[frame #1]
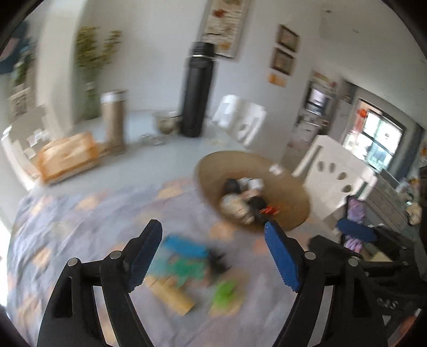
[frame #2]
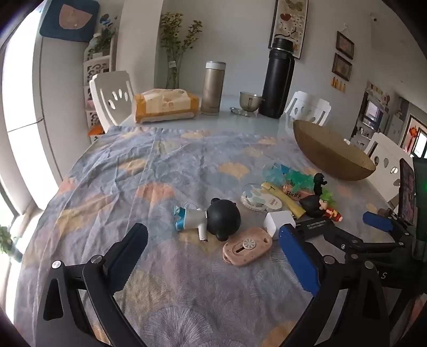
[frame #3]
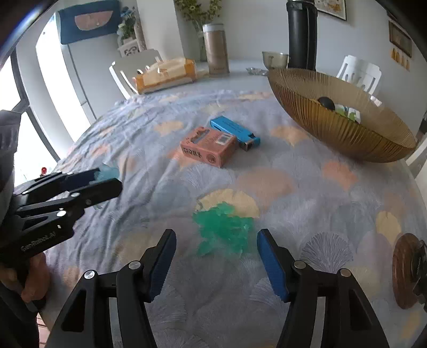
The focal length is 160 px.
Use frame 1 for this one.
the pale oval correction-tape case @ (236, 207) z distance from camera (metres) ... 0.34
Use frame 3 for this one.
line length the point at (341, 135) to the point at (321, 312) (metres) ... 0.16
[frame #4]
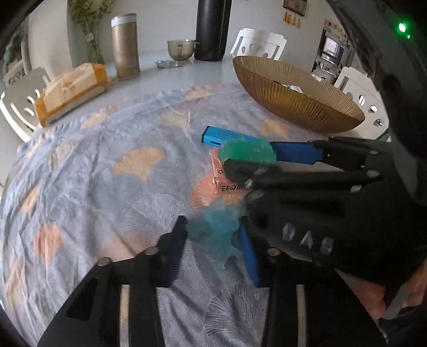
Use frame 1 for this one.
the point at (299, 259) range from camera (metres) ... 0.07
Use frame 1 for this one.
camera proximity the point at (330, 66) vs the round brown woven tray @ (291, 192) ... round brown woven tray @ (291, 192)
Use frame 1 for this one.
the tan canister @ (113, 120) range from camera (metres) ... 0.39
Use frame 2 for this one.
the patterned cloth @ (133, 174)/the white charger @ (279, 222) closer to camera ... white charger
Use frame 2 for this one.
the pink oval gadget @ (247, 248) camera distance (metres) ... 0.15
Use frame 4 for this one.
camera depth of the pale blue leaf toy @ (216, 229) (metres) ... 0.11
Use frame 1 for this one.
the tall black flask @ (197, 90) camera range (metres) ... 0.53
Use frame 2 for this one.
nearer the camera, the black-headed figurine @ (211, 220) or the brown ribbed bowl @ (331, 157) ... black-headed figurine
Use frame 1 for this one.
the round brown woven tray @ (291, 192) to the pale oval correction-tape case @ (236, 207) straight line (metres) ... 0.16
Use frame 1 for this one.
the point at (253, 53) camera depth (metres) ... 0.92
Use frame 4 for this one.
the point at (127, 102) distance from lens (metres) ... 0.25
